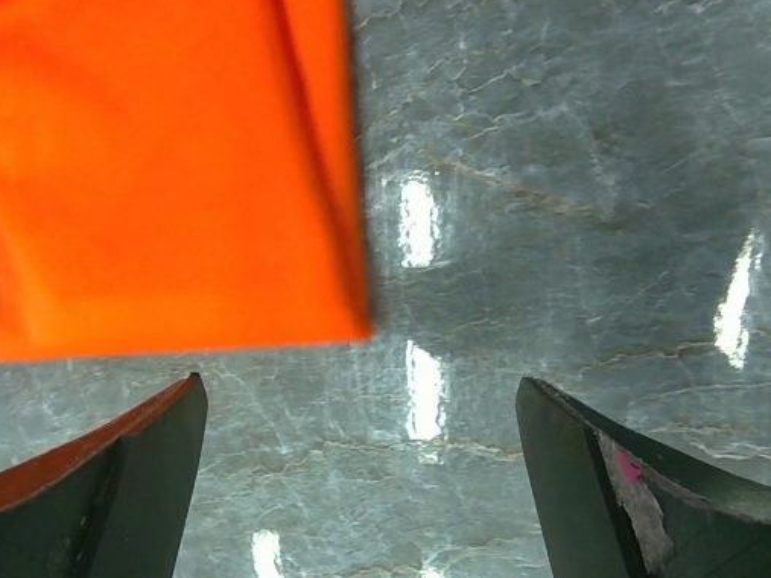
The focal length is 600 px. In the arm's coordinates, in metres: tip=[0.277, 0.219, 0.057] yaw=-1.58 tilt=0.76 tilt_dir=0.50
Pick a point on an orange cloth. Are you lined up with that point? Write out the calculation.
Orange cloth: at (122, 172)
Spot straight below the gripper: (421, 348)
Gap right in the image ≈ -0.101 m
Gap up in the image ≈ 0.055 m
Image right, in the arm's axes = (cos(yaw), sin(yaw)) = (cos(-1.58), sin(-1.58)) = (-0.009, -1.000)
Image up, in the arm's axes = (-sin(yaw), cos(yaw)) = (1.000, -0.009)
Move = gap right * image right + gap up * image up = -0.101 * (-0.009, -1.000) + 0.055 * (1.000, -0.009) = (0.056, 0.101) m
New position = tip + move = (0.277, 0.219) + (0.056, 0.101) = (0.333, 0.320) m
Distance to move = sqrt(0.056^2 + 0.101^2) = 0.115 m
Lined up (within 0.02 m)? 0.115 >= 0.02, so no
